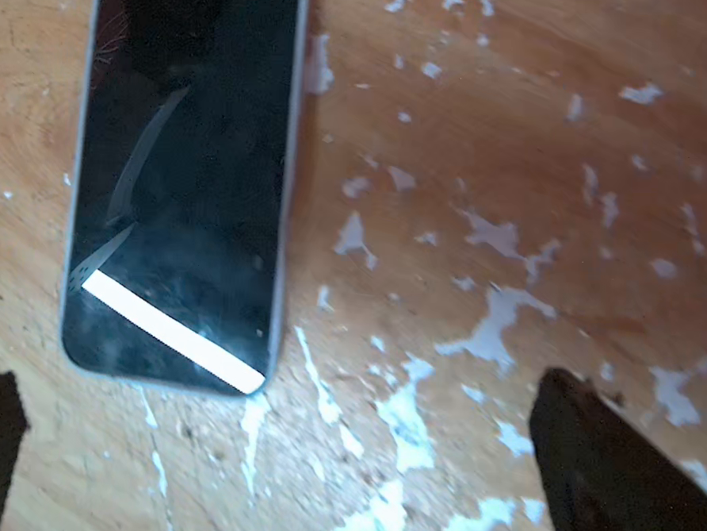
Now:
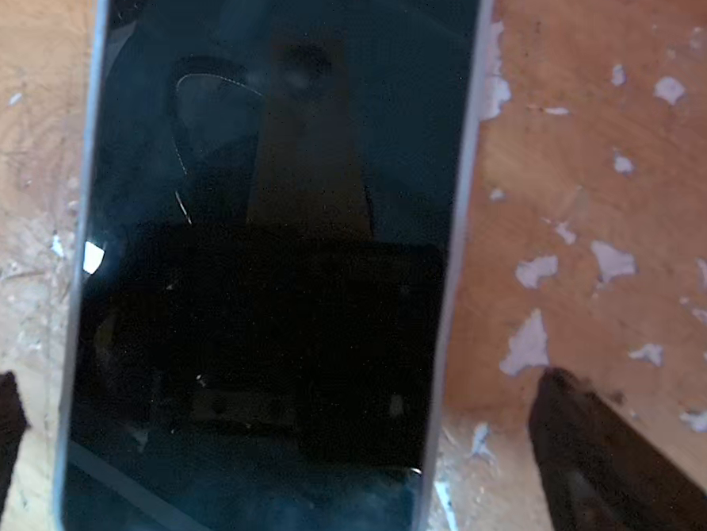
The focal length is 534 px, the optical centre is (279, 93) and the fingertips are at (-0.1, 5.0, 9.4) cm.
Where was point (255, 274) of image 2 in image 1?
[176, 186]
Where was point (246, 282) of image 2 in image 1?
[171, 191]
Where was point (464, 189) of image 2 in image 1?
[292, 133]
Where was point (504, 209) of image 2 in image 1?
[333, 148]
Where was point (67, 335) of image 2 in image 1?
[68, 232]
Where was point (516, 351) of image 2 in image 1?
[344, 238]
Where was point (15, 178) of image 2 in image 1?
[44, 139]
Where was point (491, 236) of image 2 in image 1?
[325, 165]
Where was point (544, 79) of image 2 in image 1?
[353, 67]
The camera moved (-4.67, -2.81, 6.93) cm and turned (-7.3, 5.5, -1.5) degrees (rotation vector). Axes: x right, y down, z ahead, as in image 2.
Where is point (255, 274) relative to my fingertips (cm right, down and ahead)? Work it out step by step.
Match in image 1: (176, 186)
Lens distortion: small
With the camera's turn undone = (176, 186) rotated by (7.3, -5.5, 1.5) degrees = (122, 115)
Parallax in y = 115 − 274 = -159 px
Pixels from centre = 115 − 93 = 22 px
Depth = (focal length × move down − pixels from centre × move ahead) ÷ parallax = (534 × (-2.81) − 22 × 6.93) ÷ (-159) = (-1500.54 − 152.46) ÷ (-159) = -1653 ÷ (-159) = 10.4 cm
Right of the camera ≈ -0.5 cm
Down from the camera ≈ 3.3 cm
From the fingertips = (right, down, depth) − fingertips = (-0.5, 3.3, 10.4) − (-0.1, 5.0, 9.4) = (-0.4, -1.7, 1.0) cm
If I closed now, would that point be between the fingertips? no
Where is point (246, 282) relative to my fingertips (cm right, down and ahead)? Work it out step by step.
Match in image 1: (171, 191)
Lens distortion: small
With the camera's turn undone = (171, 191) rotated by (7.3, -5.5, 1.5) degrees = (117, 120)
Parallax in y = 120 − 282 = -162 px
Pixels from centre = 120 − 93 = 27 px
Depth = (focal length × move down − pixels from centre × move ahead) ÷ parallax = (534 × (-2.81) − 27 × 6.93) ÷ (-162) = (-1500.54 − 187.11) ÷ (-162) = -1687.65 ÷ (-162) = 10.4 cm
Right of the camera ≈ -0.6 cm
Down from the camera ≈ 3.4 cm
From the fingertips = (right, down, depth) − fingertips = (-0.6, 3.4, 10.4) − (-0.1, 5.0, 9.4) = (-0.5, -1.6, 1.0) cm
If I closed now, would that point be between the fingertips? no
